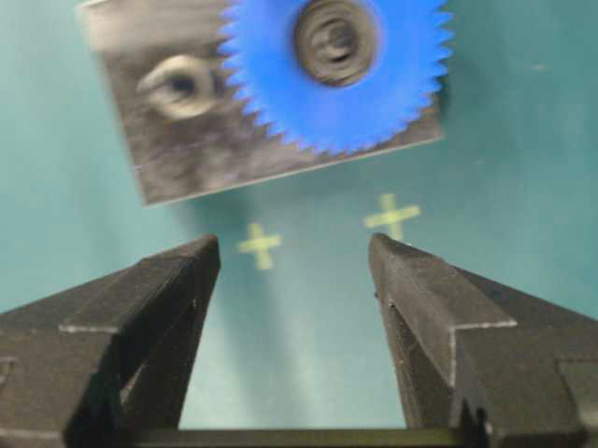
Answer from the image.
pixel (x=161, y=377) camera distance = 0.123m
viewer distance to pixel (x=157, y=288) = 0.110m
pixel (x=541, y=302) camera distance = 0.101m
depth order pixel (x=304, y=91) vs pixel (x=295, y=426) - farther = Pixel (x=295, y=426)
